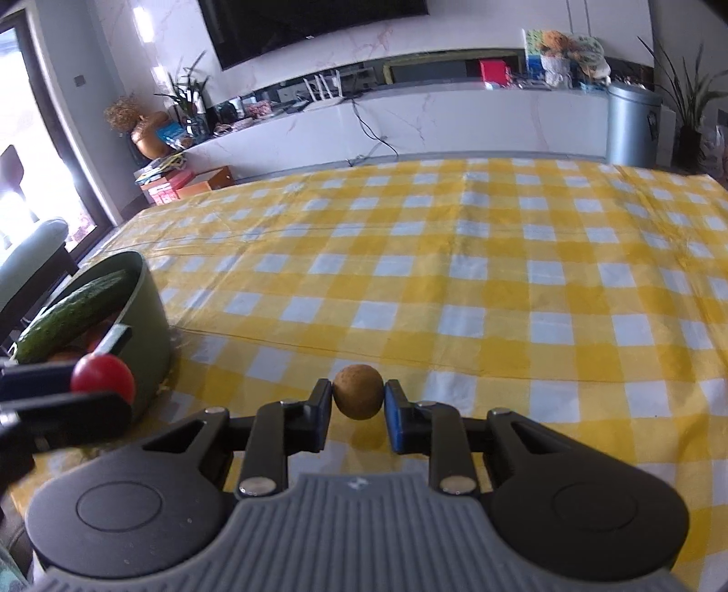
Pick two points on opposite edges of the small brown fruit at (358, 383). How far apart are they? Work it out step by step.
Physical span ≈ 2.3 cm
Endpoints: (358, 364), (358, 419)
Apparent span = 419 - 364 = 55 px
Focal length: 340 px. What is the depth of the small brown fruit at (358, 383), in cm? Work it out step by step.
Depth = focal length × physical span / apparent span = 340 × 2.3 / 55 = 14.2 cm
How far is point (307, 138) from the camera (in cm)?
160.8
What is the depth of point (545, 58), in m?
1.09
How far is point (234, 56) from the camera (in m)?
1.47
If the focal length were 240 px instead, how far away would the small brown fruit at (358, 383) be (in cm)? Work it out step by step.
Depth = focal length × physical span / apparent span = 240 × 2.3 / 55 = 10.0 cm
